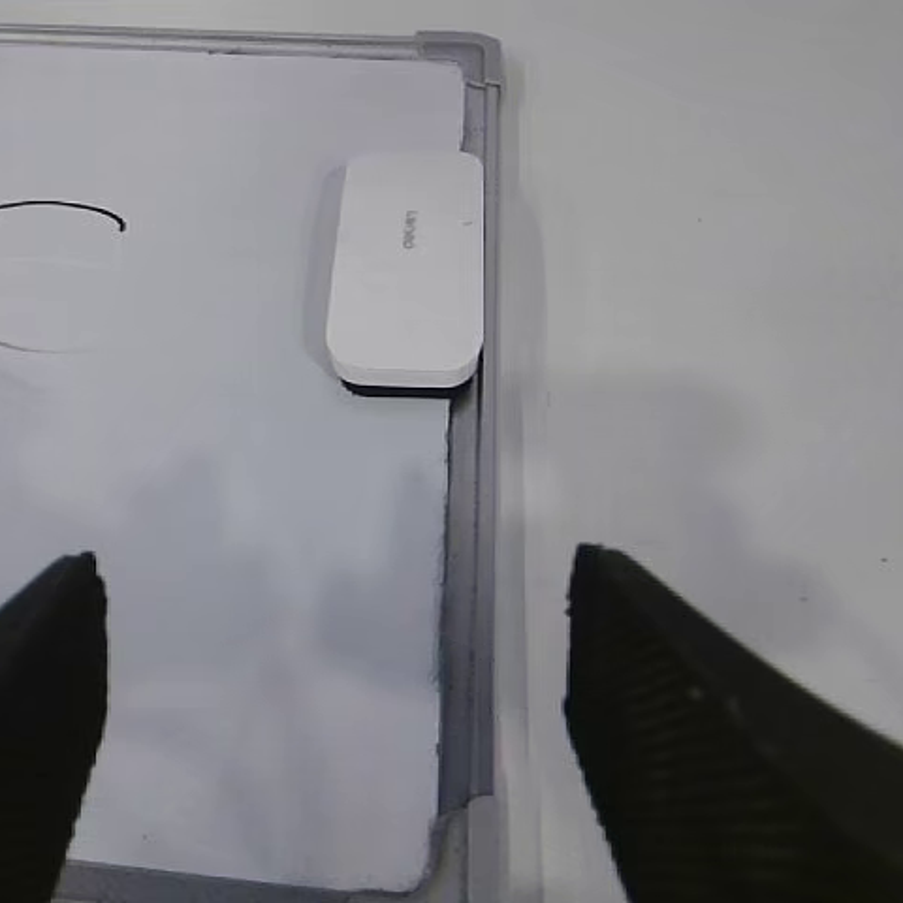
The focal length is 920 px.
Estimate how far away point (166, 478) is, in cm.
35.4
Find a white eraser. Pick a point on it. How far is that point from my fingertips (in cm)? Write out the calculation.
Where the fingertips would meet: at (332, 611), depth ≈ 12.1 cm
White eraser: at (405, 300), depth ≈ 38.2 cm
Forward = object depth - fingertip depth = 38.2 - 12.1 = 26.1 cm
Right of the fingertips ≈ 2.8 cm
Down from the fingertips ≈ -7.4 cm
Total distance = √(forward² + right² + down²) = √(26.1² + 2.8² + (-7.4)²) = 27.3 cm
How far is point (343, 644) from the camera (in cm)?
31.5
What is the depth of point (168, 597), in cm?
32.6
